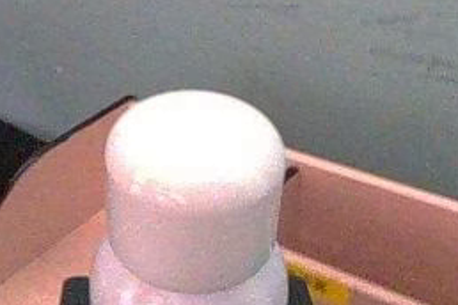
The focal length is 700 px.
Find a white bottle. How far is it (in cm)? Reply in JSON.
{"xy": [189, 272], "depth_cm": 12.2}
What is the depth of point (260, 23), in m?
0.417
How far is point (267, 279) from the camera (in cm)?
13.3
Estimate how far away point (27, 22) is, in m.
0.593
